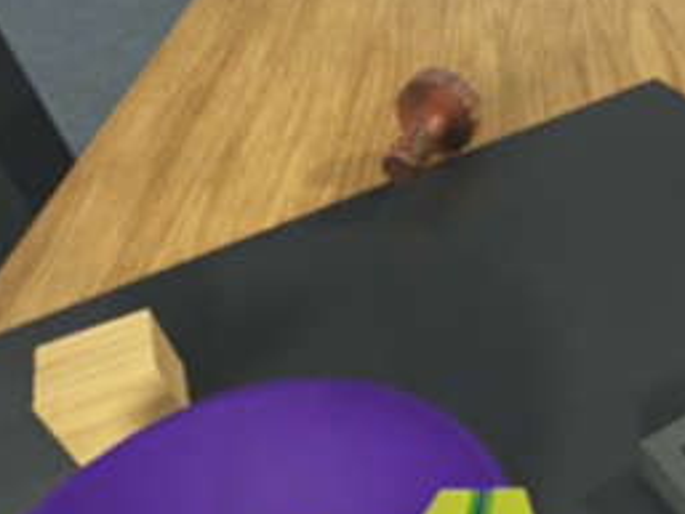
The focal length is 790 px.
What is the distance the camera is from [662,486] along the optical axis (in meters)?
0.200

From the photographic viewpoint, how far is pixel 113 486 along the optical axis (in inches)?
8.32

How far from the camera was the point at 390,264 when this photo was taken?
0.316 meters

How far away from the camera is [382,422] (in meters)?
0.204

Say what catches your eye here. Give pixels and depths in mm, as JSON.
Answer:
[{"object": "bolt", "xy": [433, 121], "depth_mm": 346}, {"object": "block", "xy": [107, 384], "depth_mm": 261}]

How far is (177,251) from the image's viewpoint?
364mm

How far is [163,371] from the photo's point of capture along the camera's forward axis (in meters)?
0.270

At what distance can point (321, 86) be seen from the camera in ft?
1.506
